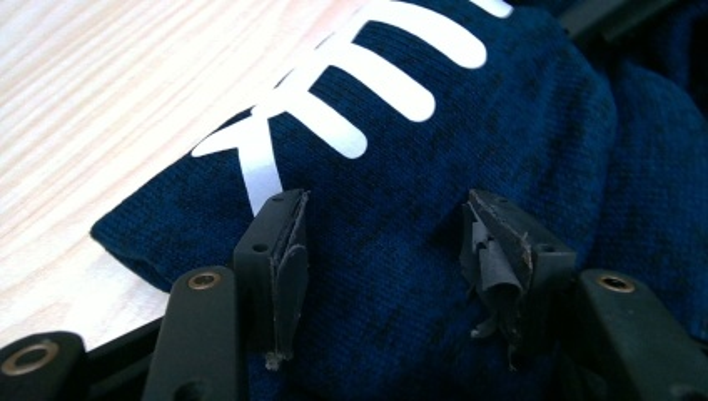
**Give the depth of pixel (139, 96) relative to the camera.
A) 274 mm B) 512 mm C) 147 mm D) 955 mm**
C

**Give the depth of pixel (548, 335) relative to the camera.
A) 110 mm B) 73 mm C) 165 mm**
B

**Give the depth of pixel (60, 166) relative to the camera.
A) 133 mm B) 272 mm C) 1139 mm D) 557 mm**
A

